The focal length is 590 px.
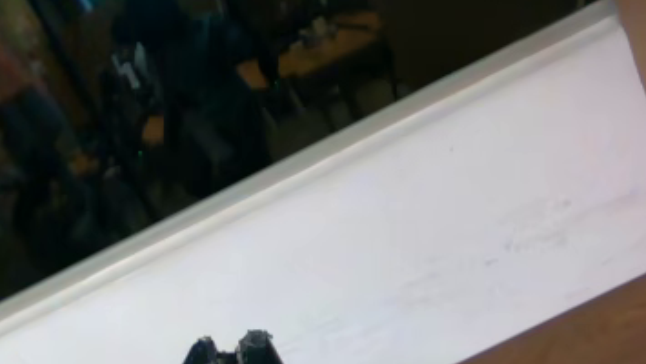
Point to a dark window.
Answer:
(4, 119)

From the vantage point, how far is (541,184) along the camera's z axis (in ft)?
2.79

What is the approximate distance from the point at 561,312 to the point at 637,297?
0.10 m

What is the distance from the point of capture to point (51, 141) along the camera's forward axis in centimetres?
94.6

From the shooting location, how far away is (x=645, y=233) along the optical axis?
0.91 meters

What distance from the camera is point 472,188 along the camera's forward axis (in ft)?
2.71

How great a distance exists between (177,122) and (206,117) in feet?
0.17

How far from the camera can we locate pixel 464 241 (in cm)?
84.6

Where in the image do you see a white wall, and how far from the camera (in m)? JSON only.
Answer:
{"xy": [404, 264], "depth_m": 0.833}

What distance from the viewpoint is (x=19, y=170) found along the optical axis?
3.078 ft

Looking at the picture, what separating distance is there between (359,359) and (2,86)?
703mm

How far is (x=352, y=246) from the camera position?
80.5 cm

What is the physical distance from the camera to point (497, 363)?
2.881ft

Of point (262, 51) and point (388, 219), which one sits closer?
point (388, 219)

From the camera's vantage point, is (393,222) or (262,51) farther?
(262,51)

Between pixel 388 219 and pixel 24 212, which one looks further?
pixel 24 212

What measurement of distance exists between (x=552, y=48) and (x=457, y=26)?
30.6cm

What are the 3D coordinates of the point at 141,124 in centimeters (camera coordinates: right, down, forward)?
(-31.8, -10.0, 99.6)

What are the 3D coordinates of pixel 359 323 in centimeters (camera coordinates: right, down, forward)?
(4.6, 19.4, 84.1)
